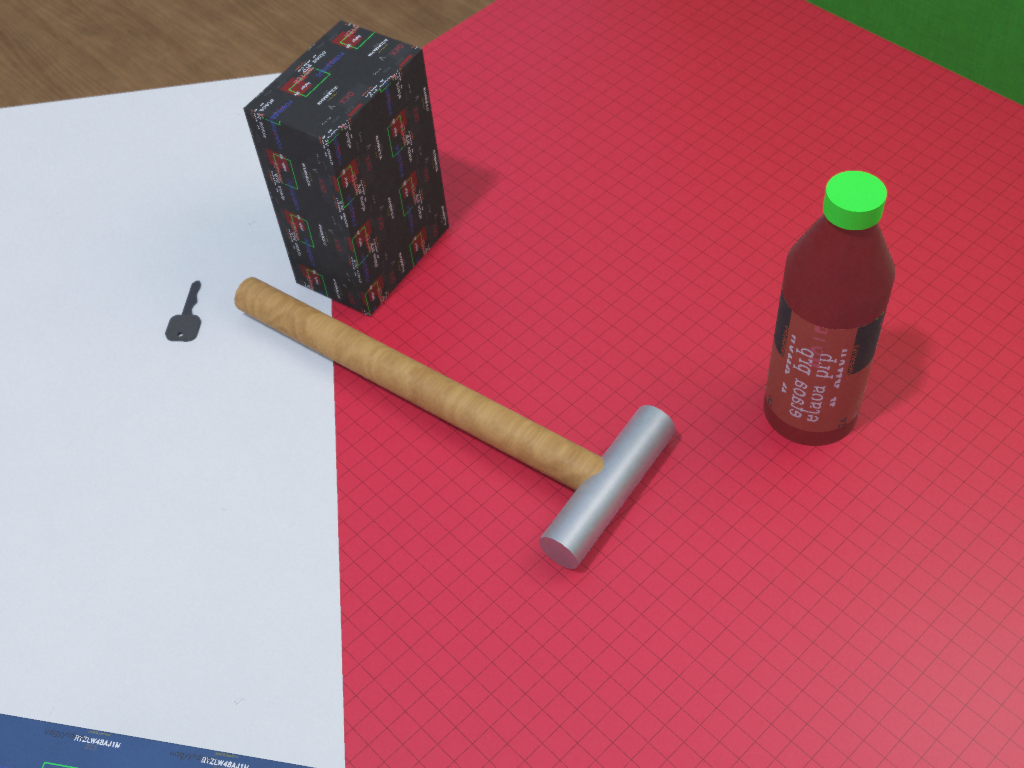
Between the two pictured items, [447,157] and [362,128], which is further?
[447,157]

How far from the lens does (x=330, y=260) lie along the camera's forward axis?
810mm

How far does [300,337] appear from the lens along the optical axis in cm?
80.8

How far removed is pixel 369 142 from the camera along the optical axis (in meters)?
0.751

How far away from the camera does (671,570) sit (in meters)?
0.703

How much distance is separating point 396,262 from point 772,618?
34.8 centimetres

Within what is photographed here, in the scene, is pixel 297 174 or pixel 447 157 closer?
pixel 297 174

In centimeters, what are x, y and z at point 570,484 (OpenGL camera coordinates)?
(3.5, -6.0, -72.6)

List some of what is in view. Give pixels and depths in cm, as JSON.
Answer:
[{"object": "key", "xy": [186, 319], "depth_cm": 84.2}, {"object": "hammer", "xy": [484, 419], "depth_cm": 74.7}]

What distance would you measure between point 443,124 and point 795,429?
0.388 meters

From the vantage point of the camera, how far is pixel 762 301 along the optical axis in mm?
823

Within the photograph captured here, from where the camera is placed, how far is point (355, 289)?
2.689 ft

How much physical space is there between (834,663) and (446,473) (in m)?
0.253

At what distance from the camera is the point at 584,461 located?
0.721 metres

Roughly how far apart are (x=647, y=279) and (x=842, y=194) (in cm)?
23.6

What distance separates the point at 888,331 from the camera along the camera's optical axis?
800 millimetres

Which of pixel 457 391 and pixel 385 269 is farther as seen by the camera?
pixel 385 269

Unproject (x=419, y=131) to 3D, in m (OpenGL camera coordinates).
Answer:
(-0.060, 0.165, -0.796)
